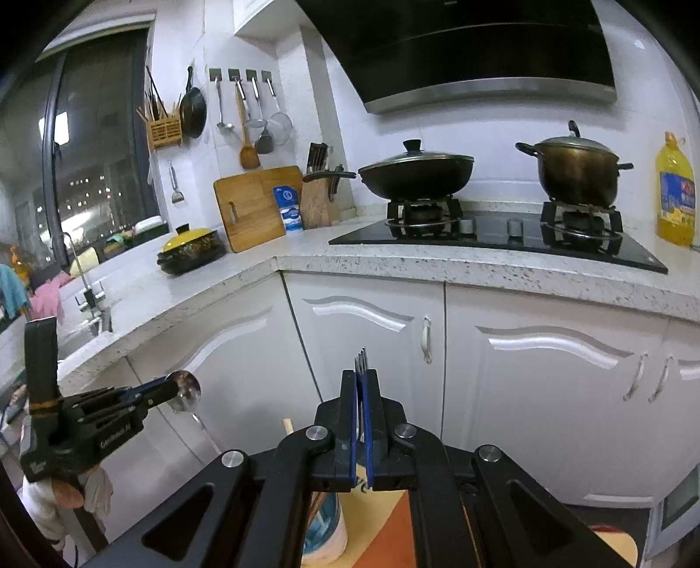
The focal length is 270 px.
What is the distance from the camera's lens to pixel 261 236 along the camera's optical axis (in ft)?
3.096

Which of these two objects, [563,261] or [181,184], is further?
[181,184]

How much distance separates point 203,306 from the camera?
0.542 meters

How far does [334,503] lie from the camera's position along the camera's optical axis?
0.218 m

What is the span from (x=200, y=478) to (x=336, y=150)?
1.191m

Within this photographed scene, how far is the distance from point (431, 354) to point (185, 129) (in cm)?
119.2

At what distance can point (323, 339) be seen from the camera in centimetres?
76.1

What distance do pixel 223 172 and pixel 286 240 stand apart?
363 millimetres

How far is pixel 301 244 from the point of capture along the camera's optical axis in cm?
75.5

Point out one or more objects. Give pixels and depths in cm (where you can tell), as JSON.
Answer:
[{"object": "blue-and-white utensil cup", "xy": [326, 531], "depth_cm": 19.7}, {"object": "yellow-lidded casserole", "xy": [193, 249], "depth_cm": 78.1}, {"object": "pot", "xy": [577, 168]}, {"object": "oil bottle", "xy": [676, 192]}, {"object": "metal fork", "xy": [361, 360]}, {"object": "wok", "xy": [416, 172], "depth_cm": 55.8}]

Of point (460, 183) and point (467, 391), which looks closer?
point (467, 391)

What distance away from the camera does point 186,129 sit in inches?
29.40

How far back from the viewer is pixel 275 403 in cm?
78.0

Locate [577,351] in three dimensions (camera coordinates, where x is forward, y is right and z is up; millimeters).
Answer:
(342, 389, -71)

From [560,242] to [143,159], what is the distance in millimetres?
1493

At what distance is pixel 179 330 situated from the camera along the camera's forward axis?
51.6 cm

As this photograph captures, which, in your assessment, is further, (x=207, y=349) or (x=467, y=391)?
(x=207, y=349)

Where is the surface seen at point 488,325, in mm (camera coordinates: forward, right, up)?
(440, 245, -27)
